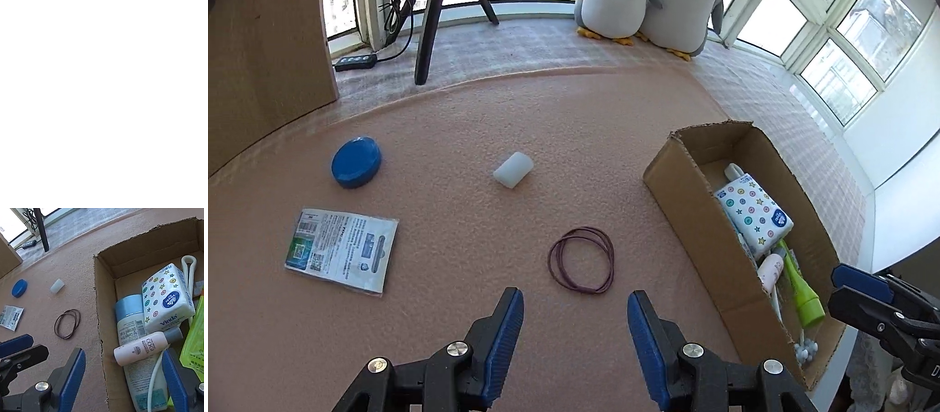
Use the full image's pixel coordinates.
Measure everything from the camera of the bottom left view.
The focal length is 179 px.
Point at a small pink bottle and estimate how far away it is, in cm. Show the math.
Location: (142, 348)
Edge pixels: (115, 359), (181, 332)
Span in pixels = sqrt((181 - 115)**2 + (359 - 332)**2) = 71 px
Physical span ~ 7.1 cm
Distance = focal length * physical span / span in pixels = 179 * 7.1 / 71 = 17.9 cm
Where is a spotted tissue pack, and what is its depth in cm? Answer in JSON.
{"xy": [167, 299], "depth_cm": 18.2}
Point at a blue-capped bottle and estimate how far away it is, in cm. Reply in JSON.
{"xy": [129, 314], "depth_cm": 21.7}
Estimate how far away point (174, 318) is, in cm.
17.8
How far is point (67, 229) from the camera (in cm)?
46.5
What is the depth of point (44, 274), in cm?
39.5
